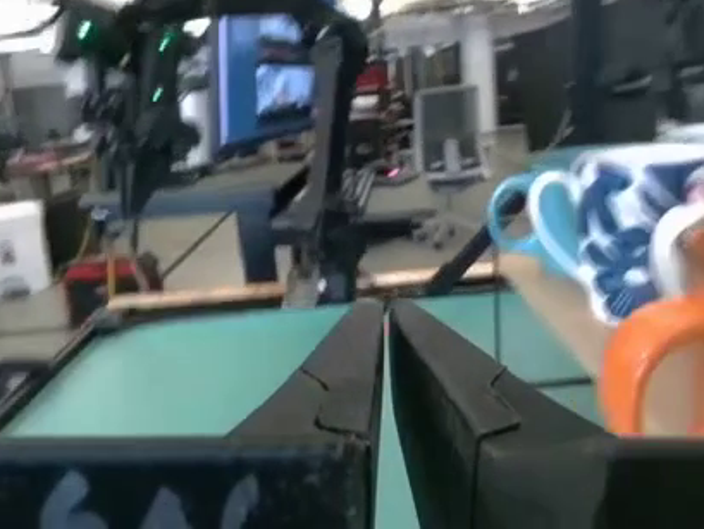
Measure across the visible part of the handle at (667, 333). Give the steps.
True size ~ 5.3 cm
Edges: (604, 410), (702, 293)
Size in pixels = sqrt((702 - 604)**2 + (410 - 293)**2) = 153 px
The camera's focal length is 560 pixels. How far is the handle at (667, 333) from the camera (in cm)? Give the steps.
Depth = focal length * true size / size in pixels = 560 * 5.3 / 153 = 19.4 cm
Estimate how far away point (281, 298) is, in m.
0.869
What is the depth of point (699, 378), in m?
0.209
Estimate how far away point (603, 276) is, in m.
0.361
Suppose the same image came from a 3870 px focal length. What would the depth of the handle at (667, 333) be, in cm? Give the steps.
Depth = focal length * true size / size in pixels = 3870 * 5.3 / 153 = 134.1 cm
